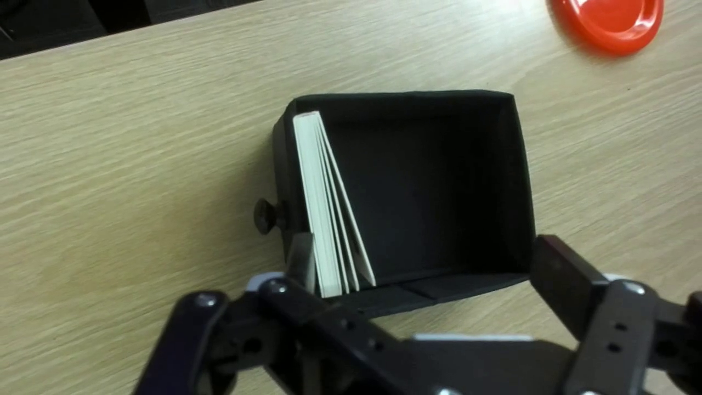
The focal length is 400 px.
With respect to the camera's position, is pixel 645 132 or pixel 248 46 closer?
pixel 248 46

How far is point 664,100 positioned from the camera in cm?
42.3

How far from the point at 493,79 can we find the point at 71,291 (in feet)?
1.185

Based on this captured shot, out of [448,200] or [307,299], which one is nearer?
[307,299]

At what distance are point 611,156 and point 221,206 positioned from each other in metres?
0.367

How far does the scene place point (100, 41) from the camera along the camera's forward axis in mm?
267

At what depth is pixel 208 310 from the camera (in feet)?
0.338

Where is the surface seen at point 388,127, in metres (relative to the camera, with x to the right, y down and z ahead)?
(0.029, -0.057, 0.320)

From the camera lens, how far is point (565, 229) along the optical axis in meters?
0.373

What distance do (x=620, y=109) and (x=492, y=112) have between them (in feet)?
0.645

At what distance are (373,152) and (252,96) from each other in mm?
100

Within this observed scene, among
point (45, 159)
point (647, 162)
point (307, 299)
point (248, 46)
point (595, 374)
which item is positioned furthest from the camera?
point (647, 162)

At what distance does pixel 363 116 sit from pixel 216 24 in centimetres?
12.4

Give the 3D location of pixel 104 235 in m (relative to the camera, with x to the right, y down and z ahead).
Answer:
(-0.160, 0.024, 0.261)

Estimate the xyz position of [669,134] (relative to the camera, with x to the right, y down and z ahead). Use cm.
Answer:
(33.4, -6.8, 42.2)

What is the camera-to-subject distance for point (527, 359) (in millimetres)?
89

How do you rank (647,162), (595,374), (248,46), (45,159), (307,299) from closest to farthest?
(595,374), (307,299), (45,159), (248,46), (647,162)

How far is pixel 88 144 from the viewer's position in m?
0.261

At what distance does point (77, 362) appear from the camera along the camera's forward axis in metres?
0.252

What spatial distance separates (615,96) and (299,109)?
1.111ft

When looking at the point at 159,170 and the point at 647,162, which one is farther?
the point at 647,162

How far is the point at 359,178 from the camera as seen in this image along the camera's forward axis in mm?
310

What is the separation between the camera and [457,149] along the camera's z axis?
336 millimetres
